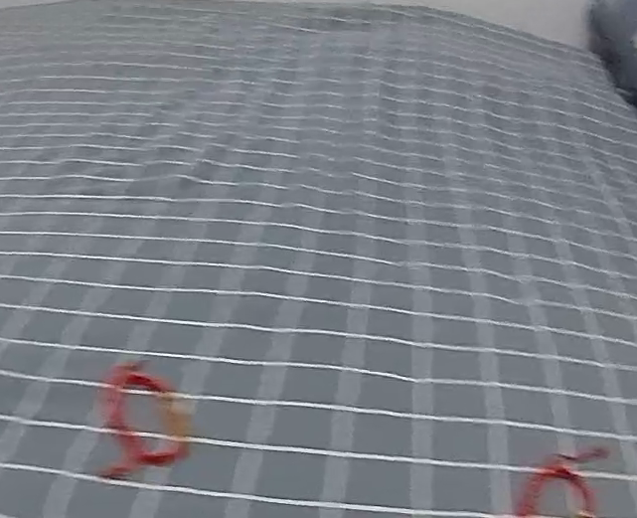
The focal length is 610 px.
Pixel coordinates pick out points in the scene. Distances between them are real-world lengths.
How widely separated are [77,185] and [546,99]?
2.213ft

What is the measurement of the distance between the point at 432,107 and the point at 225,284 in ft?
1.570

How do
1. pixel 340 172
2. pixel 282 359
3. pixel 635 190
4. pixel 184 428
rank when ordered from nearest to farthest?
pixel 184 428, pixel 282 359, pixel 340 172, pixel 635 190

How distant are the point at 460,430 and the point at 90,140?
556mm

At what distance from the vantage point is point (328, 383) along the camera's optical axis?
0.395 m

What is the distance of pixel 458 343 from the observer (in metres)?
0.448

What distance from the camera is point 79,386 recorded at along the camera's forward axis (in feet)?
1.222

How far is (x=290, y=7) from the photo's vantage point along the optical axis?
3.439 ft

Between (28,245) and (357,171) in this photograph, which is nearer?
(28,245)

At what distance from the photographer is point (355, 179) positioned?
2.155 ft

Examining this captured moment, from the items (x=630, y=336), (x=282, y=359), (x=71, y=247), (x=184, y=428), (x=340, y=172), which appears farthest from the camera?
(x=340, y=172)

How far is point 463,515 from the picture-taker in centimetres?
31.5

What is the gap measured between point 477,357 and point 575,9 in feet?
2.974

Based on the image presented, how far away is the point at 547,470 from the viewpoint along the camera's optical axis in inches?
13.58

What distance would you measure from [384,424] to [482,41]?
0.828 metres

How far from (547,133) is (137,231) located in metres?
0.573

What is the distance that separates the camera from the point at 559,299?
0.512 meters

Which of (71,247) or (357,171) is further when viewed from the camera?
(357,171)

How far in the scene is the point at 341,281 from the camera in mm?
499

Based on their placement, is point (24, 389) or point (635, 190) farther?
point (635, 190)

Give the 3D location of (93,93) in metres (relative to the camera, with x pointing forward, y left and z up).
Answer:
(0.824, 0.312, 0.251)

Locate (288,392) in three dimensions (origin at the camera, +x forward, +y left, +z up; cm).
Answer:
(38.6, 1.9, -8.5)

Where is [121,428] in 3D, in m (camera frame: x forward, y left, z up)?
(0.346, 0.119, -0.100)
